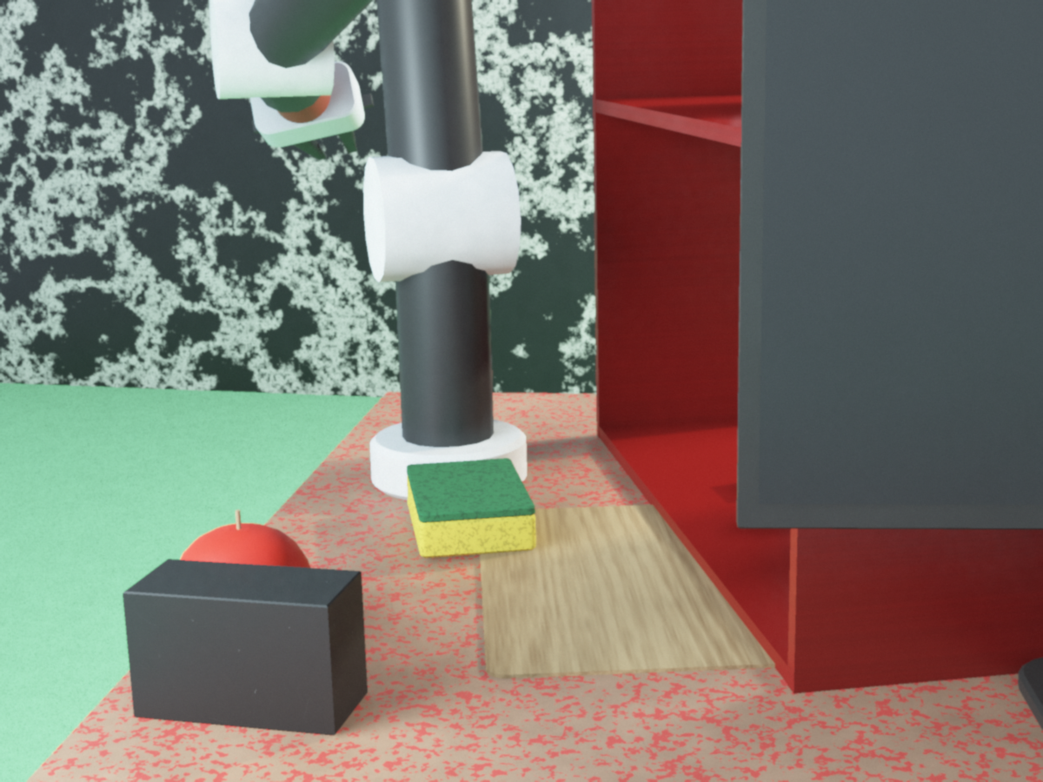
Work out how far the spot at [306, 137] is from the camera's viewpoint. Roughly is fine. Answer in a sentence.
From the viewpoint of this photo, the spot at [306, 137] is 1389 mm away.
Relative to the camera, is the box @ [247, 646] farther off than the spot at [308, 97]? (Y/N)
N
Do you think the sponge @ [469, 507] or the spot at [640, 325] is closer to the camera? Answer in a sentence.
Looking at the sponge @ [469, 507] and the spot at [640, 325], what sits nearer the lens is the sponge @ [469, 507].
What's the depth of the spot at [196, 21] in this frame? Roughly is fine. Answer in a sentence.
Judging by eye, the spot at [196, 21] is 4159 mm from the camera.
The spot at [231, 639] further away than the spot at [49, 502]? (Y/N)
N
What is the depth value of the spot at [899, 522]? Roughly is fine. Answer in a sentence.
In this image, the depth of the spot at [899, 522] is roughly 639 mm.
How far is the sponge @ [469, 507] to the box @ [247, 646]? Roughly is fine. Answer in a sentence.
The sponge @ [469, 507] and the box @ [247, 646] are 255 mm apart.
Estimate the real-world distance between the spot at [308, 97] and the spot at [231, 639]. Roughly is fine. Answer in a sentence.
The distance of the spot at [308, 97] from the spot at [231, 639] is about 715 mm.
